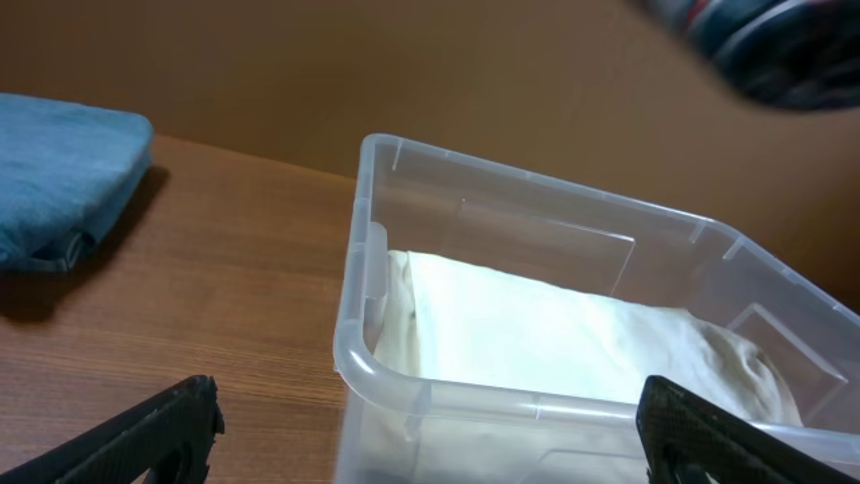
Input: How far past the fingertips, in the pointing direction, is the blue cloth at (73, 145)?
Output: 30.8cm
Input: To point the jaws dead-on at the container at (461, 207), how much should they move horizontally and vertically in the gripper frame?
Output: 2.6cm right, then 7.7cm down
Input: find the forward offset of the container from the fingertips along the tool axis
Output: 30.7cm
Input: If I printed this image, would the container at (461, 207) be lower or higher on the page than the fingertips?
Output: higher
